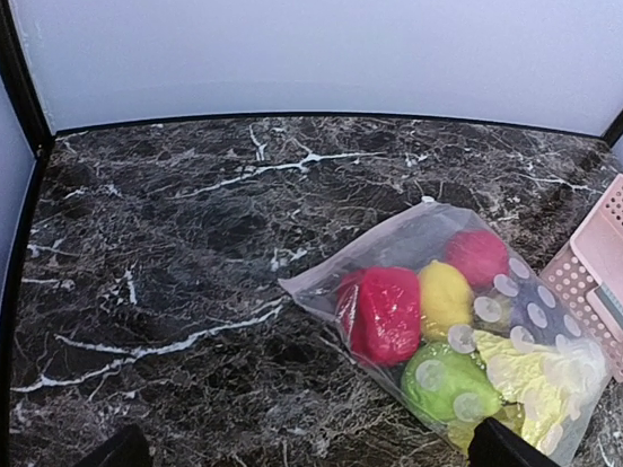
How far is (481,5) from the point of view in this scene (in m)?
0.461

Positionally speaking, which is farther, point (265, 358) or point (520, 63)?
point (520, 63)

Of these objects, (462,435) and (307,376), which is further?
(307,376)

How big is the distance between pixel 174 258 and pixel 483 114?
0.579 metres

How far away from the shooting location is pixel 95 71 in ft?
1.399

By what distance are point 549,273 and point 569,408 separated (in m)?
0.208

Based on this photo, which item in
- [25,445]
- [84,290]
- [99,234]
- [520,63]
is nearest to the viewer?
[25,445]

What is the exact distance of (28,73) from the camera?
0.391m

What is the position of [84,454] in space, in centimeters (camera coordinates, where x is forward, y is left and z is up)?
(25.2, 19.4, -18.7)

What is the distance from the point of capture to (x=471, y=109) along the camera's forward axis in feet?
2.054

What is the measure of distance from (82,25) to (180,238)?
29.9cm

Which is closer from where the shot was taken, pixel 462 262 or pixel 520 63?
pixel 462 262

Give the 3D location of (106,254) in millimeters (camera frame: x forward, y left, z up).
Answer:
(366, 214, -21)

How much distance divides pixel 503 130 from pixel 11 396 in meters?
0.804

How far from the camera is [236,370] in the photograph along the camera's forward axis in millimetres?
325

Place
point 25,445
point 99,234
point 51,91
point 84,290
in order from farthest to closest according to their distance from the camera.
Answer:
point 51,91
point 99,234
point 84,290
point 25,445

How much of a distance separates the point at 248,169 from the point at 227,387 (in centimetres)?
25.9

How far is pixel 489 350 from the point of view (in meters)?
0.270

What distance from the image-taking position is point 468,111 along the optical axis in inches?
24.69

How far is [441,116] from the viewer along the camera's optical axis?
2.059 ft

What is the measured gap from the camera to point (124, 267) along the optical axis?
36.2 cm

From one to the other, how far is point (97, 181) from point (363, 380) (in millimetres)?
376

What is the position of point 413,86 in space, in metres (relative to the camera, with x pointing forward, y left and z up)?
(0.565, -0.161, 0.231)
